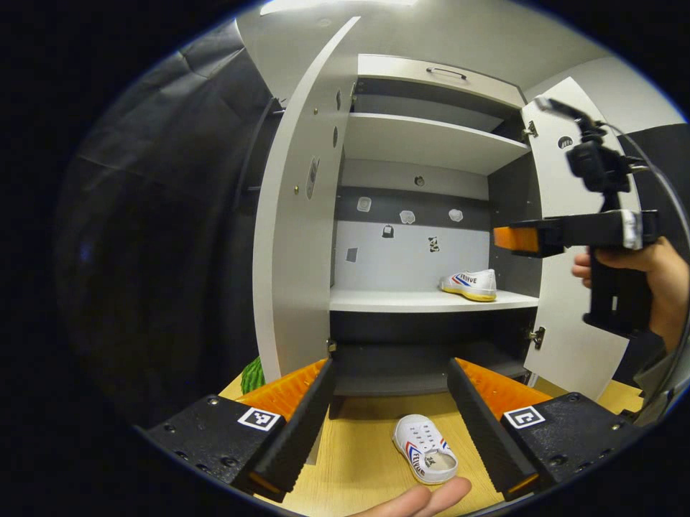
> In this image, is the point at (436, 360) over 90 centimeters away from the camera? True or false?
false
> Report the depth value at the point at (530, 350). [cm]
35.2 centimeters
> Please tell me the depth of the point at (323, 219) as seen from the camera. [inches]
12.9 inches
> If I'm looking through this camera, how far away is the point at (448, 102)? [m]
0.480 meters
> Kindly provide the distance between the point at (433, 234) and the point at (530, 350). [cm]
50.0 centimeters
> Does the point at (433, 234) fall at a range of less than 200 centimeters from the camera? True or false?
true
